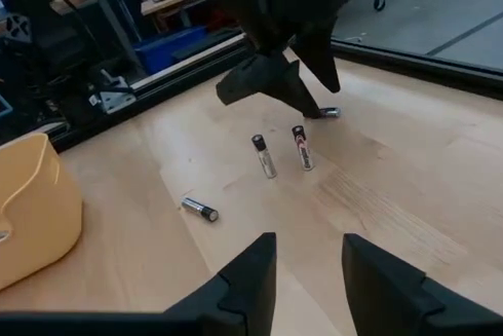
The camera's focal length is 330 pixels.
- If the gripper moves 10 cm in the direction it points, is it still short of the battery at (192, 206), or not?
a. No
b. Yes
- b.
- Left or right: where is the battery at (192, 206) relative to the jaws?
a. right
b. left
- b.
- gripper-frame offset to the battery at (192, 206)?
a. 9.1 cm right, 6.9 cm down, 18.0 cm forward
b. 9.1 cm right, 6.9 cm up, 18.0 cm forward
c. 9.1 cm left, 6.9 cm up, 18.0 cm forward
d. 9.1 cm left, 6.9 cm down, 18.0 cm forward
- d.
